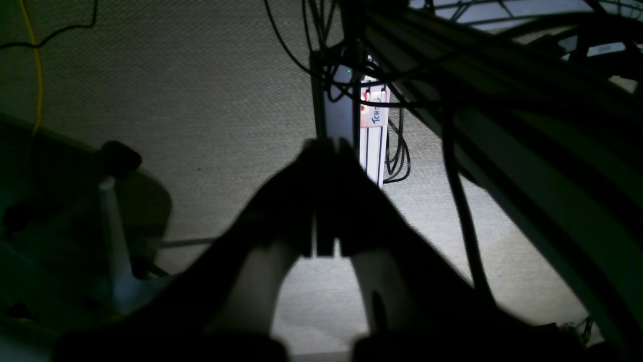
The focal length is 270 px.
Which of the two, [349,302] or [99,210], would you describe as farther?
[349,302]

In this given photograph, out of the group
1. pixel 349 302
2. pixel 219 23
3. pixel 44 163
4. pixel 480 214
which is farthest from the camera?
pixel 349 302

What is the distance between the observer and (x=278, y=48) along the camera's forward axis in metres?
0.551

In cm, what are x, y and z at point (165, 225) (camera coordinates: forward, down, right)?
(82.9, 12.7, -49.2)

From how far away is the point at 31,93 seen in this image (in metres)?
0.586

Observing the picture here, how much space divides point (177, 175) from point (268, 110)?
1.031 feet

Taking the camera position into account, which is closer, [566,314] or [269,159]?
[269,159]

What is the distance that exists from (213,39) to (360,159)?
15.50 inches

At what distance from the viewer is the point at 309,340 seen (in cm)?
131.8

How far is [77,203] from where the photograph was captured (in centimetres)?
75.9

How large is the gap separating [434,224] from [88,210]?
41.06 inches

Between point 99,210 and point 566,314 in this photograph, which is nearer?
point 99,210

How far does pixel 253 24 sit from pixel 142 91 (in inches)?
11.38

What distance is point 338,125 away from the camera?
590 millimetres

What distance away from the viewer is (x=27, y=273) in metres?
0.819

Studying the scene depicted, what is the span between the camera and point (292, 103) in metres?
0.619

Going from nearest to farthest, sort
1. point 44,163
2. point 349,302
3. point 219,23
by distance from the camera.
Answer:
point 219,23 → point 44,163 → point 349,302

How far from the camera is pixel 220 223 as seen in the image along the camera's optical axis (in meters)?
0.836

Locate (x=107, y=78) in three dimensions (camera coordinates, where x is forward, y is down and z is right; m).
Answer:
(0.574, -0.224, -0.467)

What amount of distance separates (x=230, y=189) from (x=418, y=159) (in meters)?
0.519

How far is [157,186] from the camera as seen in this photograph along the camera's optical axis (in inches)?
29.25

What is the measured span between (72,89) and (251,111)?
38.7cm

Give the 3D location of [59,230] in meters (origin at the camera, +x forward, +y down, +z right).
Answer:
(0.813, 0.139, -0.811)
